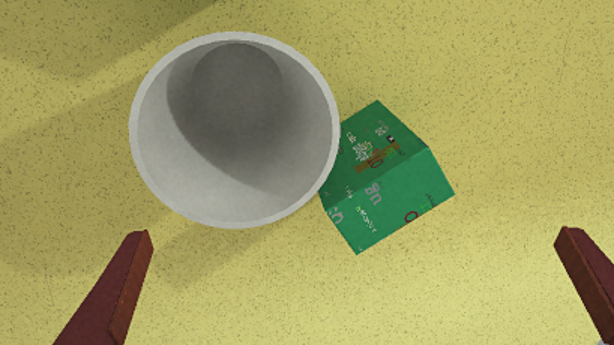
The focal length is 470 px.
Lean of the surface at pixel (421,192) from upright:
90°
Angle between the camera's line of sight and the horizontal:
65°
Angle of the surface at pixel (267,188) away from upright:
9°
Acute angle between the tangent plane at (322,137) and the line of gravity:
9°
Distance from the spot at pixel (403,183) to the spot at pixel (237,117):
10.3 cm
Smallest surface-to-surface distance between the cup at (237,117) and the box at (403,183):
1.1 cm
